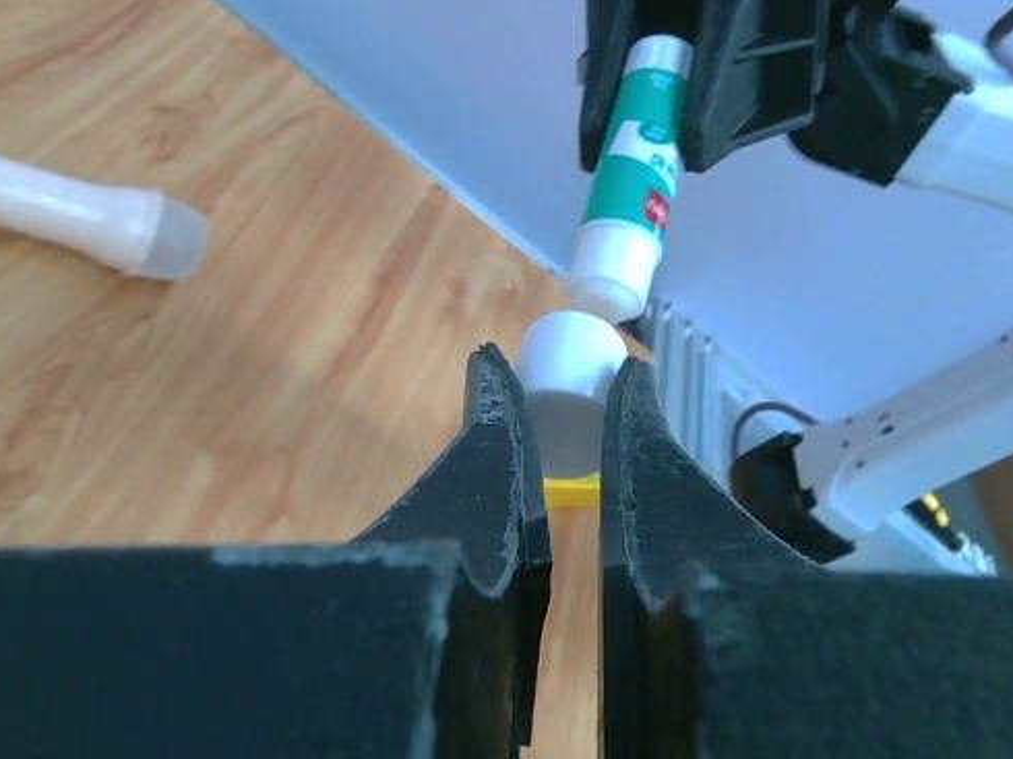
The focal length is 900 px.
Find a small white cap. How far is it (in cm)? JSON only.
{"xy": [617, 253], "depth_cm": 18.8}
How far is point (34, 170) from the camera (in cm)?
45.0
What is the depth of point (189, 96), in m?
0.609
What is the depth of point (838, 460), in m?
0.597
